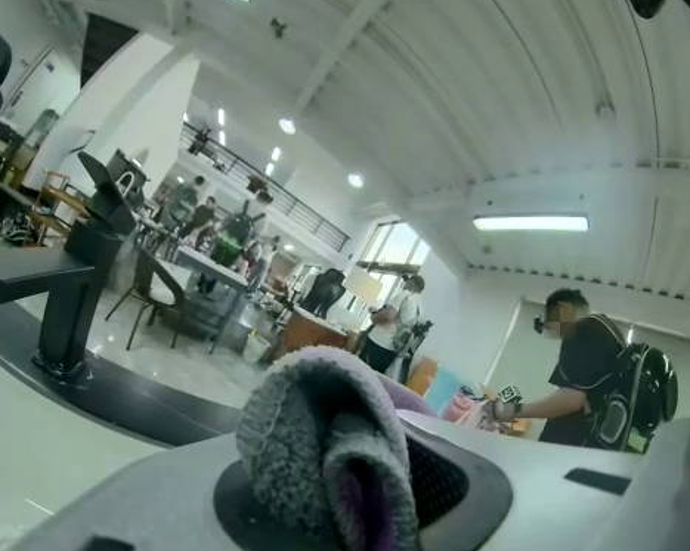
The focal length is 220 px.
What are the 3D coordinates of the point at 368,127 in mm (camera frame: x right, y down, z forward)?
(262, -1723, 2383)

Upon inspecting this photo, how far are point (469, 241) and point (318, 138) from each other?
2.73 meters

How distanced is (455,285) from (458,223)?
59.31 inches

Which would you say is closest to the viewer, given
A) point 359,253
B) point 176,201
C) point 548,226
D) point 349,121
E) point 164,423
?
point 164,423

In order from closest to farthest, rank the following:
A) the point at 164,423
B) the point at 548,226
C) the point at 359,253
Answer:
1. the point at 164,423
2. the point at 548,226
3. the point at 359,253

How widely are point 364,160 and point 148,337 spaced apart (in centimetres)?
302.0

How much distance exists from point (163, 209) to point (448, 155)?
401.0 cm

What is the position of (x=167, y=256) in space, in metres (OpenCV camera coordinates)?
(-2.950, -0.380, 3.214)

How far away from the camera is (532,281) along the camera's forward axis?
118.93 inches

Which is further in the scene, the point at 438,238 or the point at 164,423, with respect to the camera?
the point at 438,238

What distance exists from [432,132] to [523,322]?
3.13 meters

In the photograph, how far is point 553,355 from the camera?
2.40 meters

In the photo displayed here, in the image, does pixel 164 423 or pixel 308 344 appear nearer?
pixel 164 423

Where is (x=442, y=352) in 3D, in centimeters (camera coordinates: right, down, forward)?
(178.3, 138.2, 372.3)

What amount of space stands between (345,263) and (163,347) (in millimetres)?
5015

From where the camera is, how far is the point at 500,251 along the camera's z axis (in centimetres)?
312.0

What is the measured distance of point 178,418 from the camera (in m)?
0.19

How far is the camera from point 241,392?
5.125 ft

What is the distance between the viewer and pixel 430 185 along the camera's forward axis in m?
2.75

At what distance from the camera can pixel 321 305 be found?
2932 mm

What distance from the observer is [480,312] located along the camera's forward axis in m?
3.55

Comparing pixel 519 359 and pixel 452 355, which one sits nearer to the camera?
pixel 519 359

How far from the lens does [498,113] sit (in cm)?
142.1
